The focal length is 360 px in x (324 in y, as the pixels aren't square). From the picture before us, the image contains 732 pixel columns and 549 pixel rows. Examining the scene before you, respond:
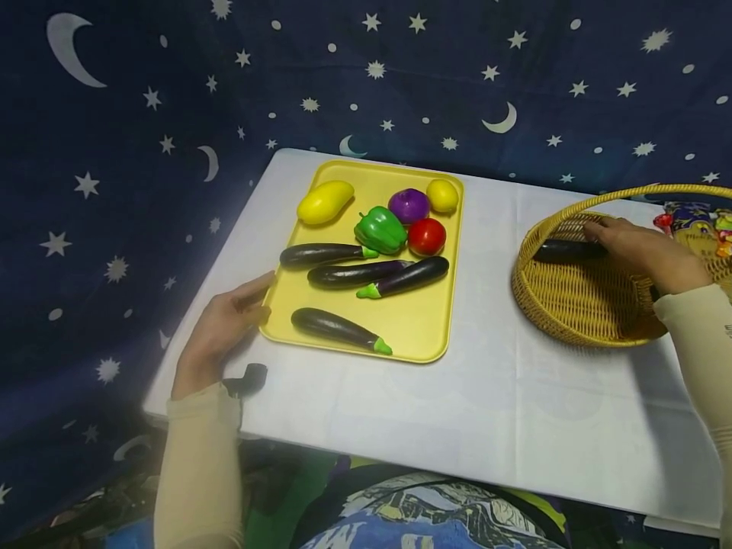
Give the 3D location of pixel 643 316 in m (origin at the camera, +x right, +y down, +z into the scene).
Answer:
(0.460, 0.078, 0.552)

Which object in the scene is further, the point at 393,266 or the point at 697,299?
the point at 393,266

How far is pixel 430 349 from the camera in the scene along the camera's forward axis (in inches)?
21.81

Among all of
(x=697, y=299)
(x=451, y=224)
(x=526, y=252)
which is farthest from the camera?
(x=451, y=224)

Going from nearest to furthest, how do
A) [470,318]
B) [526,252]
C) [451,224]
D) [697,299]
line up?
[697,299], [526,252], [470,318], [451,224]

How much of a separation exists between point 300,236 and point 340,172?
0.590ft

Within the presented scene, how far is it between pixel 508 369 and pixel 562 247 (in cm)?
24.7

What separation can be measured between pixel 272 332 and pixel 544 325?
42.4 centimetres

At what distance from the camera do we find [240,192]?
0.704 metres

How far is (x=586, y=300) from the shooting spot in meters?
0.574

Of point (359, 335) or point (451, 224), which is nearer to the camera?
point (359, 335)

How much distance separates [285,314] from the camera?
0.583 metres

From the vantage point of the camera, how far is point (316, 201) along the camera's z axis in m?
0.653

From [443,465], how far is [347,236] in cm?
43.9

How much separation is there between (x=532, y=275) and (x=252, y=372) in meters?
0.492

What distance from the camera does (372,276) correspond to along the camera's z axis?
600 millimetres

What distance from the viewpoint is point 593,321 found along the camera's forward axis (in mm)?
553

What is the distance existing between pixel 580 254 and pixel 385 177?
0.396 meters

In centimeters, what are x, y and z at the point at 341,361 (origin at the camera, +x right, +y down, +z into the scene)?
(-3.6, 14.8, 55.2)

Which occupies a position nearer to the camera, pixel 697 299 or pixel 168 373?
pixel 697 299

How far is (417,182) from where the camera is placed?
693mm

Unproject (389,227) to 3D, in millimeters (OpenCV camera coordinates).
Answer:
(40, -88, 603)

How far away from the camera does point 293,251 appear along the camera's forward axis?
62.0cm
